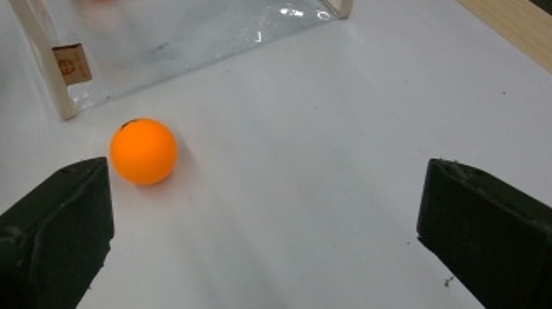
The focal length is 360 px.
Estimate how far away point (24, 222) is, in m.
0.063
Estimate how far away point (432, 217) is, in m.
0.089
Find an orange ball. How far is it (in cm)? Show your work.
Location: (143, 152)
Opposite edges: (109, 152), (178, 152)
Size in the image = 178 - 109 = 69 px
Physical size ≈ 3.9 cm
Depth = focal length × physical size / size in the image = 360 × 3.9 / 69 = 20.3 cm
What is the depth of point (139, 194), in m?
0.227
